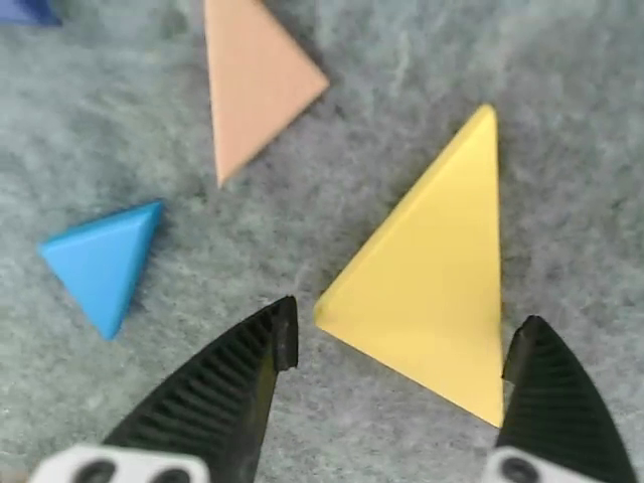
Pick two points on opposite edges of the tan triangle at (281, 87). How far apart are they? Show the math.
Real size ≈ 2.7 cm
Edges: (210, 93), (330, 83)
Apparent size = √((330 - 210)² + (93 - 83)²) = 120 px
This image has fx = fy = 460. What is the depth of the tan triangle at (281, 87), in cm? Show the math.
Depth = focal length × real size / apparent size = 460 × 2.7 / 120 = 10.3 cm
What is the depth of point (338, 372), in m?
0.144
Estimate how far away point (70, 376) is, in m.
0.152
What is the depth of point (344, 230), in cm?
11.8
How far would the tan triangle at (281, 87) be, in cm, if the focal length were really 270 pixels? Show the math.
Depth = focal length × real size / apparent size = 270 × 2.7 / 120 = 6.1 cm
